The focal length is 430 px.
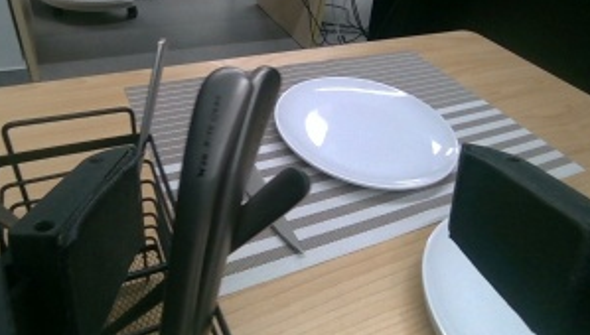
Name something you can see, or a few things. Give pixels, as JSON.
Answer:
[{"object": "basket", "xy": [64, 121]}]

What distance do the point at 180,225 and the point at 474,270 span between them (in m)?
0.296

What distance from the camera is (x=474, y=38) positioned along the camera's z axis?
0.766m

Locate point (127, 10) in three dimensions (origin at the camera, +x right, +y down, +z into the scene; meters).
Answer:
(-0.787, -0.736, 1.901)

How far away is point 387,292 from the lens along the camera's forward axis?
0.342m

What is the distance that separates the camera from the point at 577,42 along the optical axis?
133.7 centimetres

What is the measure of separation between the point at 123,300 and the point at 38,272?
0.261m

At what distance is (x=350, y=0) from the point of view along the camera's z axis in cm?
201.7

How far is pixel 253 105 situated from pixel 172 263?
62 millimetres

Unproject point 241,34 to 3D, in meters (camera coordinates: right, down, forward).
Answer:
(-0.252, -0.624, 1.961)

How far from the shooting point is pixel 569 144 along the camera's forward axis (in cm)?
54.7

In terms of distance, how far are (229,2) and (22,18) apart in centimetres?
115.4

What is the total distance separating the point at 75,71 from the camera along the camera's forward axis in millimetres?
1515

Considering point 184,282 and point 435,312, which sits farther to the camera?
point 435,312

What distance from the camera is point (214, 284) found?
0.157 m

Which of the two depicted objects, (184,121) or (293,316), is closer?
(293,316)

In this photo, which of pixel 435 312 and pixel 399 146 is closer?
pixel 435 312

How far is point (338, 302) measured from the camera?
32.8cm
